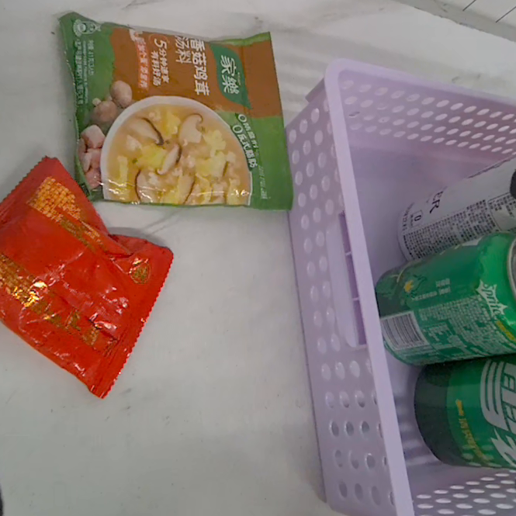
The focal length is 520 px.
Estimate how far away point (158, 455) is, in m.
0.28
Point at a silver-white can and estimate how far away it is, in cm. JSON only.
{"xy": [475, 210], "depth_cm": 34.1}
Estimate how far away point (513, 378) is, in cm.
29.2
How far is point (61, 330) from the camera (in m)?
0.27
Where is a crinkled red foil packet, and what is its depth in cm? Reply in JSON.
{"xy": [45, 271], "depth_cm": 26.4}
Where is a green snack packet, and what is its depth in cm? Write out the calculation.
Pixel: (180, 126)
Opposite edges: (75, 106), (281, 115)
Span in pixels = sqrt((281 - 75)^2 + (115 - 106)^2) = 206 px
Actual span ≈ 14.2 cm
Distance from the camera = focal length * actual span / span in pixels = 520 * 14.2 / 206 = 35.8 cm
